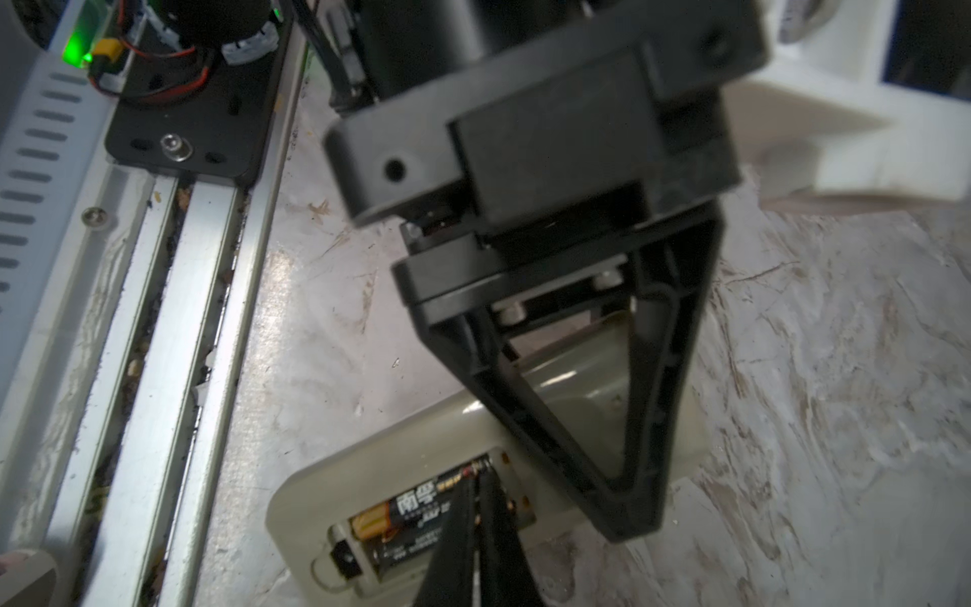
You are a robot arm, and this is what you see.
> If the remote control at (420, 436) should be pushed toward the metal rail at (157, 368), do the fingers go on its left or right side in the camera image?
1. left 2. right
2
> In a depth visualization where nearer surfaces are drawn brighter, which would appear darker, the remote control at (420, 436) or the metal rail at (157, 368)?
1. the remote control 2. the metal rail
2
> Hand placement for shoving the metal rail at (157, 368) toward the gripper: right or left side of it, from the camera's view?
1. right 2. left
2
